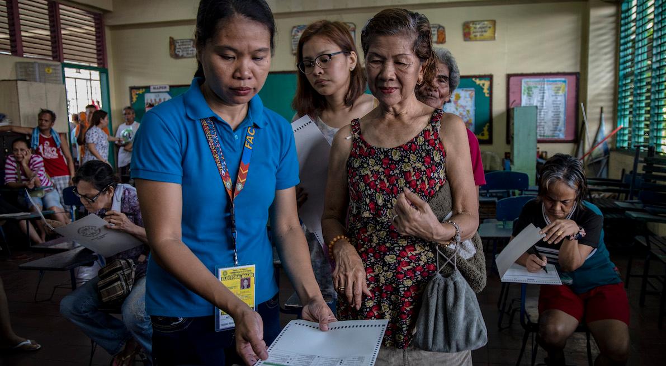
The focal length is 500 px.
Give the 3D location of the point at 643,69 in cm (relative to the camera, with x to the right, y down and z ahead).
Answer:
(426, -156, 680)

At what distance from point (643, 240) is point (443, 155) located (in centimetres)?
376

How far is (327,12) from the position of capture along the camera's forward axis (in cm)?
902

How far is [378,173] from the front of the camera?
61.7 inches

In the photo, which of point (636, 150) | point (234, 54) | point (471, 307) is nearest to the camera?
point (234, 54)

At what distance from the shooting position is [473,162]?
1781mm

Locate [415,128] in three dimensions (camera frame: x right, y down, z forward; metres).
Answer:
(0.27, -0.17, 1.60)

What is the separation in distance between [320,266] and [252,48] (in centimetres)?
125

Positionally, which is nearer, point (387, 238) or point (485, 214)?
point (387, 238)

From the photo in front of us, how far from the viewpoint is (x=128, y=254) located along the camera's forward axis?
295 centimetres

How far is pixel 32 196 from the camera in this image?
6.54 metres

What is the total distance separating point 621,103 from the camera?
25.5 ft

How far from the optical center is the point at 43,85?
322 inches

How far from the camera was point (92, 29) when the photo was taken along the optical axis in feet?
33.1

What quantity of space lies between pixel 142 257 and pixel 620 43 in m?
7.86

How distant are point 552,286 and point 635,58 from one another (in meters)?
5.95

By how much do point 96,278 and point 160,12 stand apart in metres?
7.89

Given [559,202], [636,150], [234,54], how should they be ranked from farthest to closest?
[636,150] → [559,202] → [234,54]

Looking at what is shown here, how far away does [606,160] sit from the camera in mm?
7871

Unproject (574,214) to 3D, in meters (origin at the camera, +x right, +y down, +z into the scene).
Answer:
(1.27, 0.17, 2.62)

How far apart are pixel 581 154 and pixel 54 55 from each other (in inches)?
372

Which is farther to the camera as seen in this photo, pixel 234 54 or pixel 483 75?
pixel 483 75

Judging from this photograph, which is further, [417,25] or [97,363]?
[97,363]
